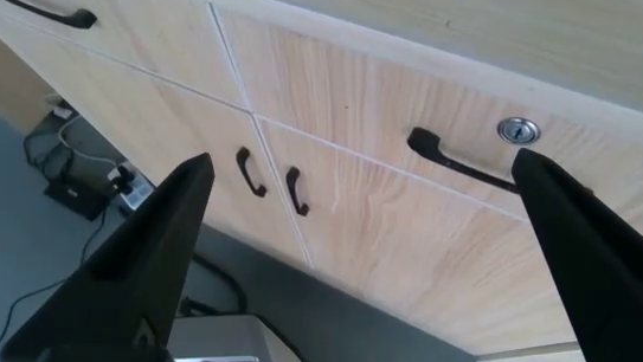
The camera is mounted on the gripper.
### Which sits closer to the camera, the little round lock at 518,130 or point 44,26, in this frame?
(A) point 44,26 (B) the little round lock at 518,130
B

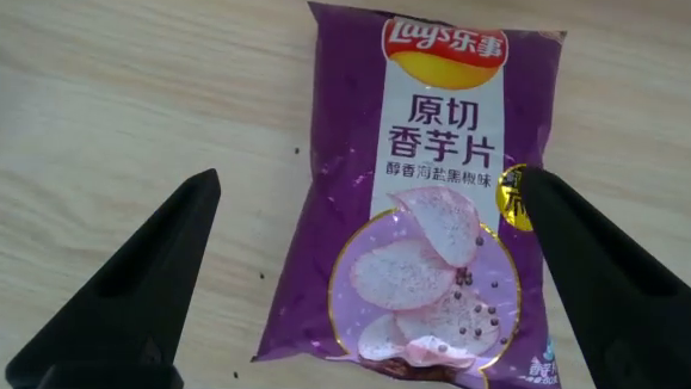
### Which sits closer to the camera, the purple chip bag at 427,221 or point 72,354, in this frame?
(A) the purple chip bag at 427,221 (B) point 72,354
B

